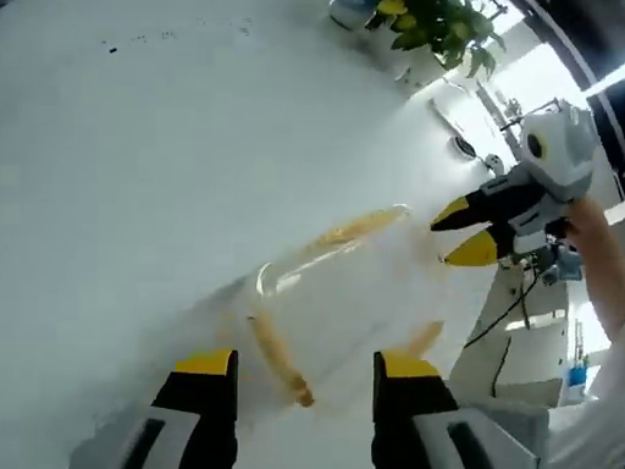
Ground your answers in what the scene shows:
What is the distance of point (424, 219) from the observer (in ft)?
1.245

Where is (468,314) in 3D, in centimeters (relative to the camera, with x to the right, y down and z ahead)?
(26.3, 13.6, 36.5)

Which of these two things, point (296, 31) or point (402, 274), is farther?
point (296, 31)

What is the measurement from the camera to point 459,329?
1.121 ft

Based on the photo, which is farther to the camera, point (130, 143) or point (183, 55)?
point (183, 55)

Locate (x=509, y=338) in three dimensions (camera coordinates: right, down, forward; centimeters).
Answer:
(199.1, 105.6, 187.8)

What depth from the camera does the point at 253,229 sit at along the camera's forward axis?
9.26 inches

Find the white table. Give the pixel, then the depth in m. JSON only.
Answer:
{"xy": [105, 138], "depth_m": 0.181}

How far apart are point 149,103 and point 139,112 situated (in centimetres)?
1.8

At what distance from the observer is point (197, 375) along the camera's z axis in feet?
0.251

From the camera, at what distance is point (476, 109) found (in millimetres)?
1039

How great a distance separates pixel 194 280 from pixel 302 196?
0.465ft

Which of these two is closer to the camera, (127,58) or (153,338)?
(153,338)

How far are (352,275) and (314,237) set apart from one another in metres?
0.058

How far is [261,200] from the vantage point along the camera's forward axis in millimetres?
249

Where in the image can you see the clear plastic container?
(337,297)

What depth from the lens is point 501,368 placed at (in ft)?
5.122

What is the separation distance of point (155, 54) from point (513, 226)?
0.462m

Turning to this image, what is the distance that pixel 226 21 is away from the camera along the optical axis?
1.065 ft
